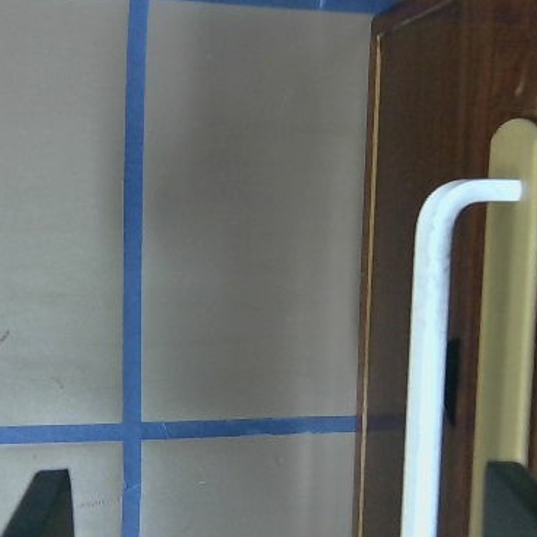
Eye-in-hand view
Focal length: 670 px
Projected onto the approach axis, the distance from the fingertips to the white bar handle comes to 7.3 centimeters.
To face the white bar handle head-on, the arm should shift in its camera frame up.
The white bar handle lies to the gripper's right.
